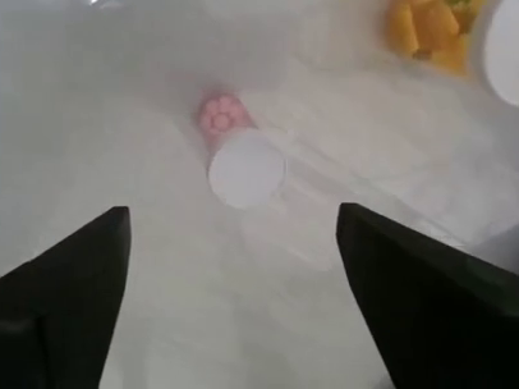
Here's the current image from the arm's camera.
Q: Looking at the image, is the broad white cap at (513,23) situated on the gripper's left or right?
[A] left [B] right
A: B
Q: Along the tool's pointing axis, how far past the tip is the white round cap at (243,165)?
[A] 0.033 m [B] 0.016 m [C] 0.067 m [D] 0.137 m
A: B
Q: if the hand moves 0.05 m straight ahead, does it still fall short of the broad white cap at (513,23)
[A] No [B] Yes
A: A
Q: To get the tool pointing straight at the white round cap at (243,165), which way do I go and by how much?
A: right by 0.002 m, up by 0.011 m
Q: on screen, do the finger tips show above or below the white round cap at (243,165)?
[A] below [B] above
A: A
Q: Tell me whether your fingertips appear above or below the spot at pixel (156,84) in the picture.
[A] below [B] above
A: A
